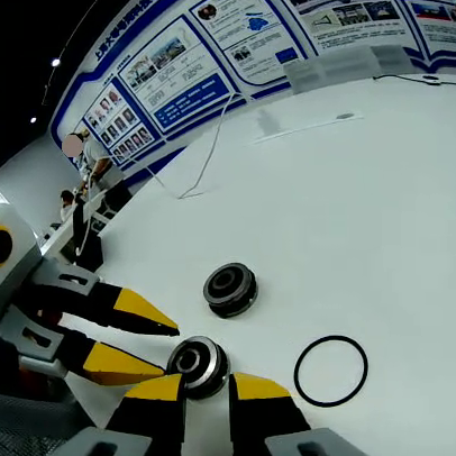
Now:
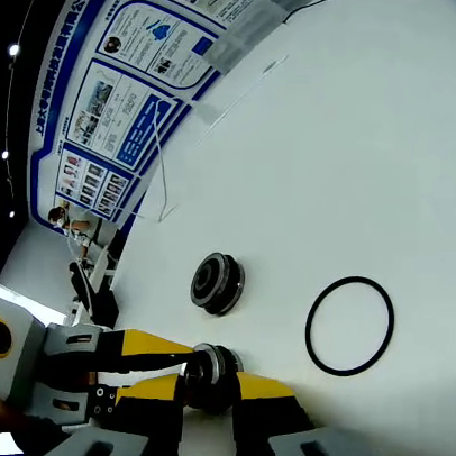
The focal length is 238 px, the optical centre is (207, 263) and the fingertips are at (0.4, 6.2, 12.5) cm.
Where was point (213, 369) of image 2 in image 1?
[209, 364]
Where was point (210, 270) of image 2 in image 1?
[233, 277]
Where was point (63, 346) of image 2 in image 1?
[54, 280]
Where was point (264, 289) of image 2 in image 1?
[269, 310]
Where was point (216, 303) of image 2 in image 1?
[226, 307]
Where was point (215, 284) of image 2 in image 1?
[233, 292]
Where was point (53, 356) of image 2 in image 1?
[40, 285]
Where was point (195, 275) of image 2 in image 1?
[214, 273]
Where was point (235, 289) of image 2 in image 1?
[246, 302]
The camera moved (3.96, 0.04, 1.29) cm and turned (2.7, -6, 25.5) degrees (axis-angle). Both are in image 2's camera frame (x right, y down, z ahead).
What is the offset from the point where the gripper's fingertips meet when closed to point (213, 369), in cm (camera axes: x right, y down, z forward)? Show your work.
Same point in image 1: (209, 364)
Lens distortion: small
Without the rotation = (209, 364) rotated by (-2.7, 6, -25.5) degrees = (281, 362)
Shift in x = 281 - 213 = 68 px
Pixels from centre = 281 - 207 = 74 px
Depth = (focal length * move right - pixels from centre * move ahead) / shift = (238 * 3.96 - 74 * 1.29) / 68 = (942.48 - 95.46) / 68 = 847.02 / 68 = 12.5 cm
Right of the camera ≈ 0.3 cm
Down from the camera ≈ 6.0 cm
Offset = (right, down, depth) - fingertips = (0.3, 6.0, 12.5) - (0.4, 6.2, 12.5) = (-0.1, -0.2, 0.0) cm
Between the fingers? yes
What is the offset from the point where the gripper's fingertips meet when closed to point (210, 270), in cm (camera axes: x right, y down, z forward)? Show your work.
Same point in image 1: (233, 277)
Lens distortion: small
Without the rotation = (233, 277) rotated by (-2.7, 6, -25.5) degrees = (264, 270)
Shift in x = 264 - 210 = 54 px
Pixels from centre = 264 - 207 = 57 px
Depth = (focal length * move right - pixels from centre * move ahead) / shift = (238 * 3.96 - 57 * 1.29) / 54 = (942.48 - 73.53) / 54 = 868.95 / 54 = 16.1 cm
Right of the camera = (x - centre x) * depth / focal length = (210 - 207) * 16.1 / 238 = 0.2 cm
Down from the camera = (y - centre y) * depth / focal length = (270 - 263) * 16.1 / 238 = 0.5 cm
Offset = (right, down, depth) - fingertips = (0.2, 0.5, 16.1) - (0.4, 6.2, 12.5) = (-0.2, -5.7, 3.6) cm
Between the fingers? no
